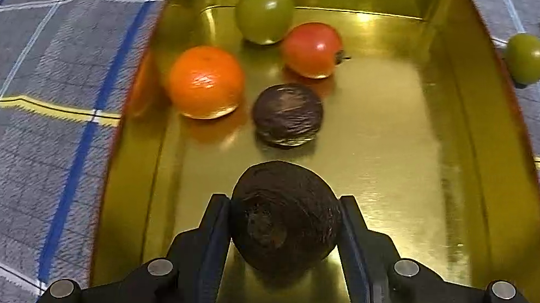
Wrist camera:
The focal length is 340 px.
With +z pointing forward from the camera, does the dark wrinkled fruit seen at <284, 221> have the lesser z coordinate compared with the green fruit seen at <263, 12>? Yes
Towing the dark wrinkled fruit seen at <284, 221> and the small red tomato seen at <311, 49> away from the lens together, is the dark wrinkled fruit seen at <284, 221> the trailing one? Yes
